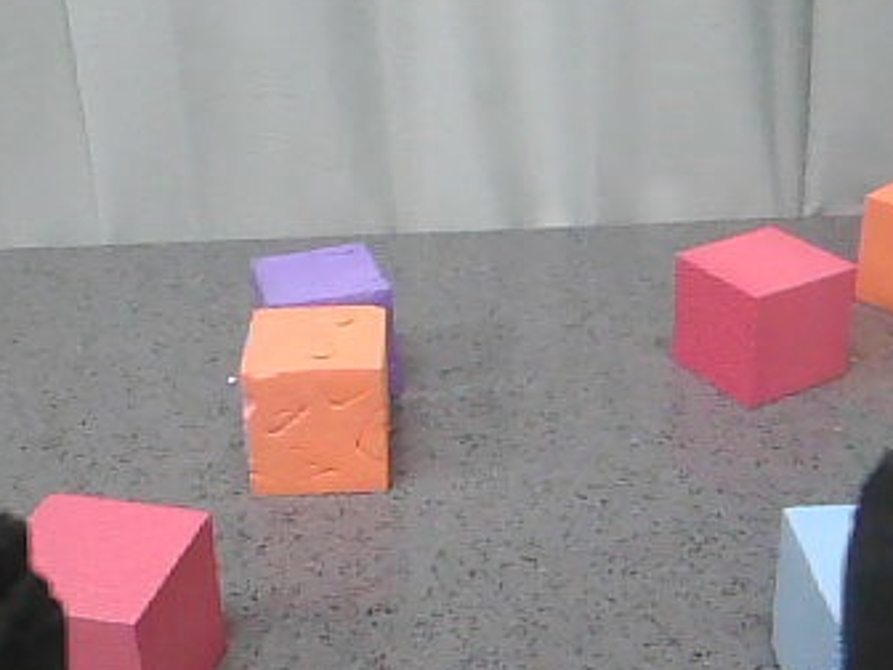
### How wide must the gripper open to fit around the red cube at pixel 761,296, in cm? Just the number.
8.2

### depth from camera for the red cube at pixel 761,296
In cm, please. Just the number.
59.6

